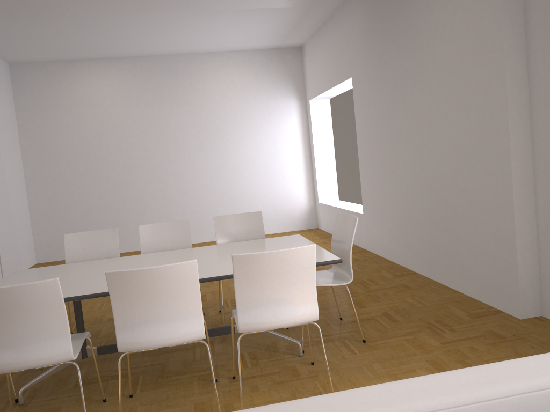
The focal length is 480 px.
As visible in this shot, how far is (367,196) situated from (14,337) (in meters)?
4.93

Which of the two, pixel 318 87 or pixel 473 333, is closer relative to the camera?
pixel 473 333

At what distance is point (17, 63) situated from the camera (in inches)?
322

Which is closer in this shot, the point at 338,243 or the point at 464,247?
the point at 338,243

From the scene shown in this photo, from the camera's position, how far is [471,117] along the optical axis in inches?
158

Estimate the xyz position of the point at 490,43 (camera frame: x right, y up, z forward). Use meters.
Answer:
(1.66, 1.18, 3.68)

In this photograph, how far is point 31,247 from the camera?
27.2 feet

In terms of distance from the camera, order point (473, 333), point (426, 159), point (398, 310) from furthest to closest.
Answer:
point (426, 159) → point (398, 310) → point (473, 333)

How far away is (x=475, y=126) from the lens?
157 inches

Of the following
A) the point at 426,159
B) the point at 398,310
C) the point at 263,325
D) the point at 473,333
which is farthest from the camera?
the point at 426,159

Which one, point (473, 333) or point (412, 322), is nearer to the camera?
point (473, 333)

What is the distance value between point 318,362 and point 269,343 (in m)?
0.55

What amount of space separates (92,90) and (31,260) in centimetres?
315

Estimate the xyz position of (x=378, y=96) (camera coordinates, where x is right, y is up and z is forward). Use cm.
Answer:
(127, 123, 584)

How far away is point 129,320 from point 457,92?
328 cm

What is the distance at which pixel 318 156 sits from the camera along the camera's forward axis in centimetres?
903

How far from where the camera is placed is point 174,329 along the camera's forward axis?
2.60m

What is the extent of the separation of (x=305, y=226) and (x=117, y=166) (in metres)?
3.70

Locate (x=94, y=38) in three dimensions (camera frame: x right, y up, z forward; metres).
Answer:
(-2.73, 2.38, 7.21)

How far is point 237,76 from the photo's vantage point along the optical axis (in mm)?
8887

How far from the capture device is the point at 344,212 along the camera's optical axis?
765 cm

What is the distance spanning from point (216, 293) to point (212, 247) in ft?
4.47

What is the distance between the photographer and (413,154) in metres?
5.12
